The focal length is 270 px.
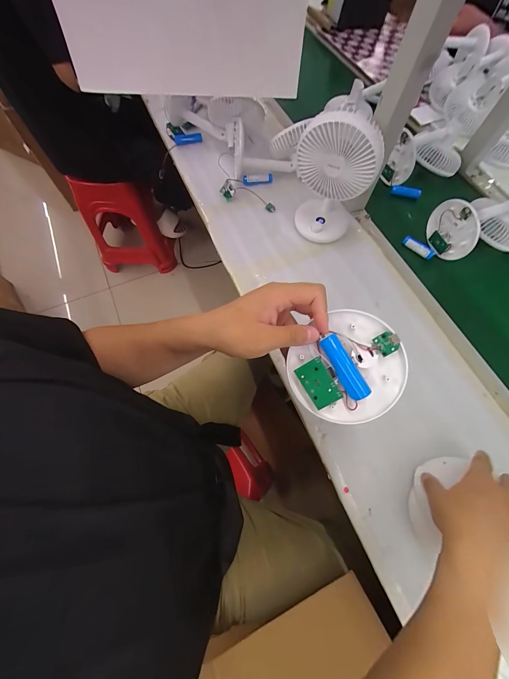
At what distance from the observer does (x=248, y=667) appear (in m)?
0.388

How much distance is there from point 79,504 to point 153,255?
142.4 cm

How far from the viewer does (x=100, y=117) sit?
88.7 centimetres

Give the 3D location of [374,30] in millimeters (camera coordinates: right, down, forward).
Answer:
(377, -972, 846)

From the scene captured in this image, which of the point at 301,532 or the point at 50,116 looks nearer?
the point at 301,532

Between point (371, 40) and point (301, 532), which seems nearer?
point (301, 532)

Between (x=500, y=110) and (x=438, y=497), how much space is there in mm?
741

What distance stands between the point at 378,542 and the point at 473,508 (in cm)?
14.5

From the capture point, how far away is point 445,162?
2.053 feet

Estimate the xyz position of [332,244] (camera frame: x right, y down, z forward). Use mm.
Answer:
(163, -198, 562)

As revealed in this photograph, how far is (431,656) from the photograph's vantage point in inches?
8.49

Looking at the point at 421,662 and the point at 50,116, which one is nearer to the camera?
the point at 421,662

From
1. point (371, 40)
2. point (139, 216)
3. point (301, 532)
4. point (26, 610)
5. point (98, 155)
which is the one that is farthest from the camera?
point (139, 216)

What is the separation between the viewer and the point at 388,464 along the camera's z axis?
0.420 meters

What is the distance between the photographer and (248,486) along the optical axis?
0.630 metres

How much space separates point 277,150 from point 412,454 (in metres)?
0.649

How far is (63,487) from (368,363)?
25.6 centimetres

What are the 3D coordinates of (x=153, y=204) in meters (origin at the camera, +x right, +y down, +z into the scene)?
(-0.473, -0.634, 1.262)

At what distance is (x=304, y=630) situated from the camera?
417 mm

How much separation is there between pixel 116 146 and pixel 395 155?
92.9cm

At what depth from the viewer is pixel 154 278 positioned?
1506 mm

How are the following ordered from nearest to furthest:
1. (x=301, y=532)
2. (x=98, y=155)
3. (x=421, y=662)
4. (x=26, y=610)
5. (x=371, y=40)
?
(x=26, y=610), (x=421, y=662), (x=301, y=532), (x=371, y=40), (x=98, y=155)

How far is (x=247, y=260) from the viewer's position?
0.565 m
